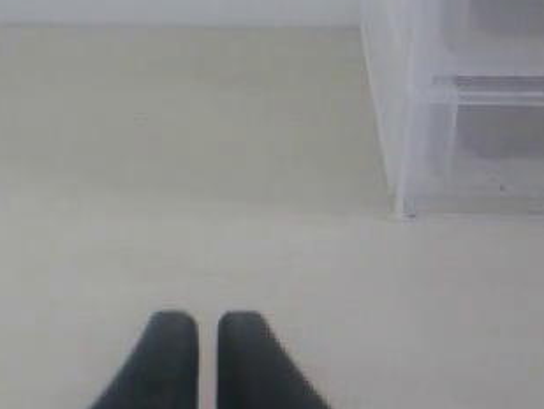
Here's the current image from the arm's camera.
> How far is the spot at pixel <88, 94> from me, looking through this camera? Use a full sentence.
The camera depth at the spot at pixel <88, 94> is 0.458 m.
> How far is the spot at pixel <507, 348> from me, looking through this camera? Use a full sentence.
The camera depth at the spot at pixel <507, 348> is 0.300 m.
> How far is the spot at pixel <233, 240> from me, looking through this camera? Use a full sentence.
The camera depth at the spot at pixel <233, 240> is 0.348 m.
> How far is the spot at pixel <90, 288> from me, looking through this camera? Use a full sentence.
The camera depth at the spot at pixel <90, 288> is 0.322 m.
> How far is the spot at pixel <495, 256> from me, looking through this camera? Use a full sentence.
The camera depth at the spot at pixel <495, 256> is 0.344 m.
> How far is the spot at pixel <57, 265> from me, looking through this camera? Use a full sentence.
The camera depth at the spot at pixel <57, 265> is 0.333 m.
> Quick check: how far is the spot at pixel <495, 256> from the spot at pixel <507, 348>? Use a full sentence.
A string stretched from the spot at pixel <495, 256> to the spot at pixel <507, 348> would measure 0.052 m.
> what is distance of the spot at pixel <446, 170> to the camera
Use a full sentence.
The distance between the lens and the spot at pixel <446, 170> is 0.363 m.
